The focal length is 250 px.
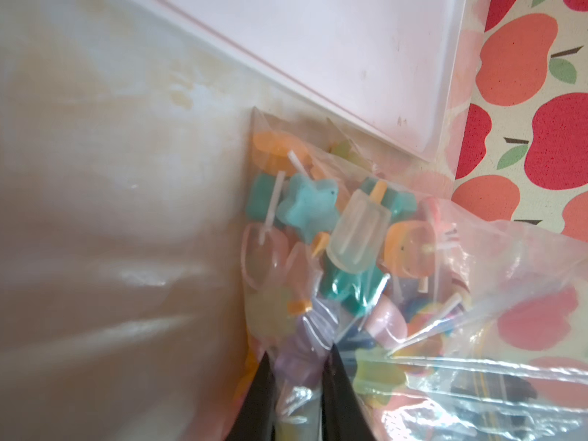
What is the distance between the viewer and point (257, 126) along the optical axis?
0.302 feet

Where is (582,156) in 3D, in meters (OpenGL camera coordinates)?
(0.599, 0.125, -0.509)

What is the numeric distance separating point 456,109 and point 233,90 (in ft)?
1.665

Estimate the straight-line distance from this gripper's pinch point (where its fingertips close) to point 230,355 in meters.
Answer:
0.034

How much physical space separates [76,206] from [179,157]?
2.7 centimetres

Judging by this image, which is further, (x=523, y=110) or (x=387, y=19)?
(x=523, y=110)

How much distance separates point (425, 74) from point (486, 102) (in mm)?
522

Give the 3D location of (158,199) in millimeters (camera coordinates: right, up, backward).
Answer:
(-39, 6, -72)

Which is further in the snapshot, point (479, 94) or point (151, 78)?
point (479, 94)

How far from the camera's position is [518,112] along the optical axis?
1.867 feet

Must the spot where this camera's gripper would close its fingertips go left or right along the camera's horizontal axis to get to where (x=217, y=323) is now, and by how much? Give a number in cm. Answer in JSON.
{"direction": "left", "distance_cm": 3.2}

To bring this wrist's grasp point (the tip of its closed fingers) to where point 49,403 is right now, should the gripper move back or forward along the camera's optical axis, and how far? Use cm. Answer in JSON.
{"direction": "back", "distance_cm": 3.2}

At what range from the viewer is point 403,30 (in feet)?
0.574

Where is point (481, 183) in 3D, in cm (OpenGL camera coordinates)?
(46.8, 8.7, -61.4)

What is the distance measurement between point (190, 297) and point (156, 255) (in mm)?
22

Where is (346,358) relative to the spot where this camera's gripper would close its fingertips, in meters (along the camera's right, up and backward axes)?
(0.019, 0.003, 0.008)

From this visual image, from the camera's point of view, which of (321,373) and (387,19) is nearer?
(321,373)

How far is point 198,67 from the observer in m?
0.069

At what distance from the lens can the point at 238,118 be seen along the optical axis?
8.4 centimetres

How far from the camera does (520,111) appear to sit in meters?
0.567

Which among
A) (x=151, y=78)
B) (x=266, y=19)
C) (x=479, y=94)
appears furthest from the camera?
(x=479, y=94)

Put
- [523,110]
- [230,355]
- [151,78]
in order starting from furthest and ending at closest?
[523,110]
[230,355]
[151,78]

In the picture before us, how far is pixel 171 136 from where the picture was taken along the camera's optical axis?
0.069 meters

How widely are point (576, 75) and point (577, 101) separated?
0.052m

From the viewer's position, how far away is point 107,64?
56 mm

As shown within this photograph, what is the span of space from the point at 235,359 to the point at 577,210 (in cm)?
74.1

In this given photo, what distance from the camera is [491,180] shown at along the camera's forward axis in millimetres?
602
